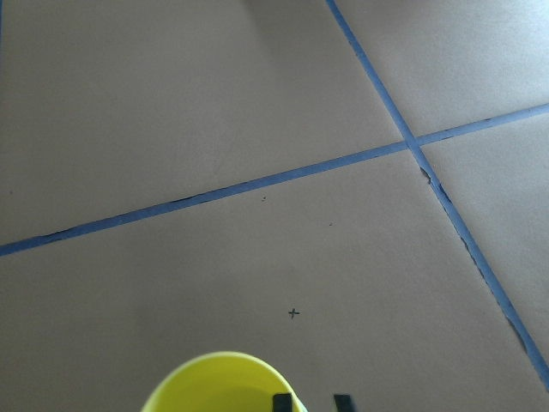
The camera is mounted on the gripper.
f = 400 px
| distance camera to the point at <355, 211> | 14.0 inches |
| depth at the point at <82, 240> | 13.4 inches |
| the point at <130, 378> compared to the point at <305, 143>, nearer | The point at <130, 378> |
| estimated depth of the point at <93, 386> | 11.3 inches |
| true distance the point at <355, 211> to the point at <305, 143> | 3.4 inches |
